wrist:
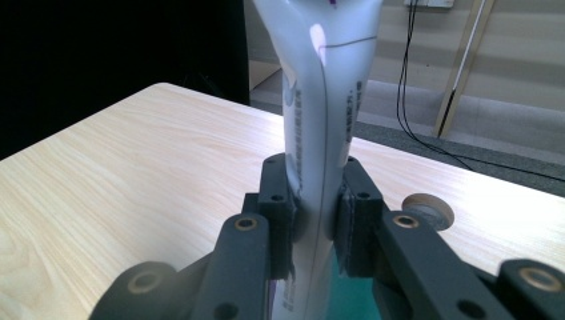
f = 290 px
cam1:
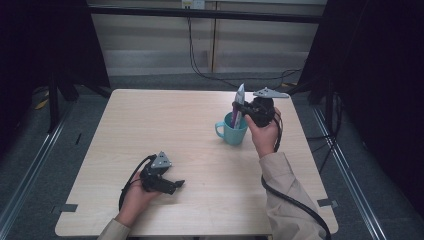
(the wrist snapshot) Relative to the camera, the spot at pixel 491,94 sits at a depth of 1.178 m.
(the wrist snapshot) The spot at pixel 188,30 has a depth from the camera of 1.230 m.
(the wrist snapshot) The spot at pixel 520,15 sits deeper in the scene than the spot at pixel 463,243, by 0.722 m.
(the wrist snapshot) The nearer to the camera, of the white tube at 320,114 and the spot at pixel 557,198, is the white tube at 320,114.
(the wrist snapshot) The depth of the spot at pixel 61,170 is 0.403 m.
